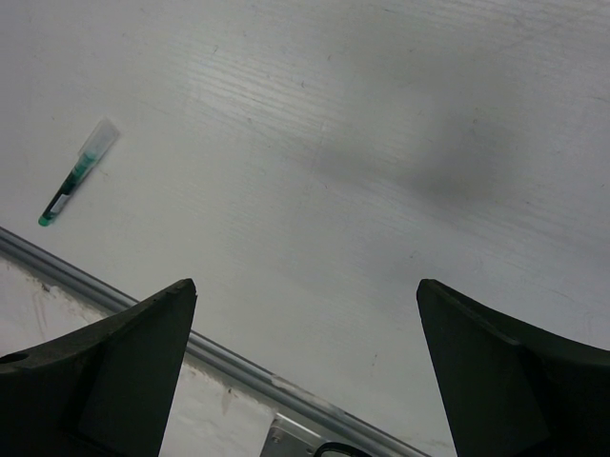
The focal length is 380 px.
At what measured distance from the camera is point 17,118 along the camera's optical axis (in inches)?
11.38

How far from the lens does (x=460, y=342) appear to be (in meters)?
0.108

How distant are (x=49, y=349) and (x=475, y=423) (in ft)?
0.348

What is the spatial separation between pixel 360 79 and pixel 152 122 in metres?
0.140

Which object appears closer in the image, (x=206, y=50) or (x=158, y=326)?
(x=158, y=326)

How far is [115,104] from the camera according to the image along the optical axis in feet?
0.815

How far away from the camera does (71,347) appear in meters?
0.082

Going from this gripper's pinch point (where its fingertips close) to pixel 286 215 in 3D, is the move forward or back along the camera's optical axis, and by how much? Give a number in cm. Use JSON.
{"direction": "forward", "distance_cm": 8.9}

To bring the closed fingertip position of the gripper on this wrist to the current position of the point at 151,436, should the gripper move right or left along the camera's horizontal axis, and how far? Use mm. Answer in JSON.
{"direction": "left", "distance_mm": 44}

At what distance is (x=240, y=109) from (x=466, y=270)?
0.158 meters

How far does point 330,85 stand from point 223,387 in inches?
10.83

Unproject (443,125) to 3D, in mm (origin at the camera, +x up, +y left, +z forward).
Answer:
(51, -65, 181)

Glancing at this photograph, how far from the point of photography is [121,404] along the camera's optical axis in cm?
9.1

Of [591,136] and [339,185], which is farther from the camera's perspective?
[339,185]

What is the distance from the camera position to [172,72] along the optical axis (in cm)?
22.3

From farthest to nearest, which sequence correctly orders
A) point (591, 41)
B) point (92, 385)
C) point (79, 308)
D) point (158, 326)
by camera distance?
point (79, 308)
point (591, 41)
point (158, 326)
point (92, 385)

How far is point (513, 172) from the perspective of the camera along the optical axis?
17.9cm

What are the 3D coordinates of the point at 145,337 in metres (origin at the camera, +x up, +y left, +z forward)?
(-0.030, 0.046, 0.104)

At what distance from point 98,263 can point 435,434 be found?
31.3cm

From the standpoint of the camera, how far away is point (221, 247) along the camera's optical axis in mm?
269

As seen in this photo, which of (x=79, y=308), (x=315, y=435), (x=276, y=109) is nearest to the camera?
(x=276, y=109)

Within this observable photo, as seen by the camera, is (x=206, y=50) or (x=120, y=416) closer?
(x=120, y=416)

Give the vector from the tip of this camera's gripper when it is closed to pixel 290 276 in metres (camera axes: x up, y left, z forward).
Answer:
(-0.008, 0.011, 0.109)

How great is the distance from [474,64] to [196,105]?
0.154 metres

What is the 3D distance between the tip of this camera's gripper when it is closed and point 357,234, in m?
0.085

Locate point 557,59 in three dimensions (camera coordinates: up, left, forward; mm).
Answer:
(72, -103, 154)

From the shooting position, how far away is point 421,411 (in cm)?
26.9
